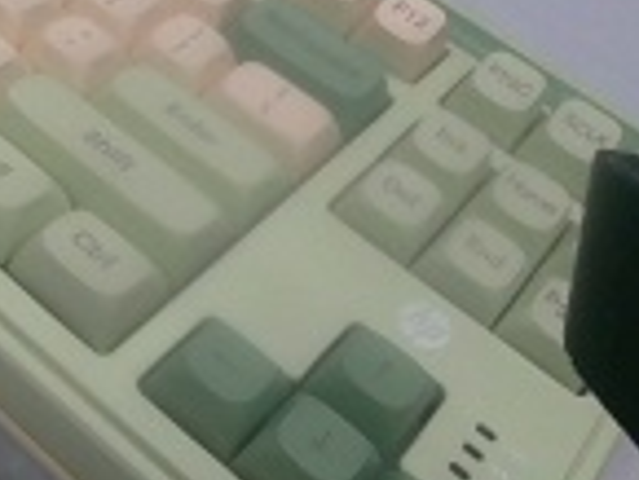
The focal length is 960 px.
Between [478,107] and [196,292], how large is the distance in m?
0.084

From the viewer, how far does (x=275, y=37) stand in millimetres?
206

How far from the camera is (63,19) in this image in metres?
0.191

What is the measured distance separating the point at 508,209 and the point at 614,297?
3.79 inches

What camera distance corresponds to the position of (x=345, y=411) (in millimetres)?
159

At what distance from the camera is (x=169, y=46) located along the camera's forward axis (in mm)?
197

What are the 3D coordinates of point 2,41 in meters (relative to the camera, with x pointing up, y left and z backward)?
(0.039, 0.063, -0.182)

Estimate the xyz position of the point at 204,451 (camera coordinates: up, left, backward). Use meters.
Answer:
(-0.033, 0.018, -0.149)

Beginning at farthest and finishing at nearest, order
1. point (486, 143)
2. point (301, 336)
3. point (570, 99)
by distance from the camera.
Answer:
point (570, 99)
point (486, 143)
point (301, 336)

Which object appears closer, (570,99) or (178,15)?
(178,15)

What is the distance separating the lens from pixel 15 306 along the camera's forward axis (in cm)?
15.3

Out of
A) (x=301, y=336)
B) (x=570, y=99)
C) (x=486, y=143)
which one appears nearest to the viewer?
(x=301, y=336)

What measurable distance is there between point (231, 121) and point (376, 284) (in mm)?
44

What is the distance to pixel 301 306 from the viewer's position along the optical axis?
0.173 metres

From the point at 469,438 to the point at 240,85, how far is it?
0.267 feet

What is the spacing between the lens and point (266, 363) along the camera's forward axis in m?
0.156

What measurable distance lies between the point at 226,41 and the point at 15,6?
4.5 cm

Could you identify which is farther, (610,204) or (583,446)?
(583,446)

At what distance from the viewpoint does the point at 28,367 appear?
15.0 centimetres

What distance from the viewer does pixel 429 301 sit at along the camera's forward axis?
0.604ft

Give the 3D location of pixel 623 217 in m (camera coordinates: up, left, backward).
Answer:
(0.002, -0.029, -0.099)
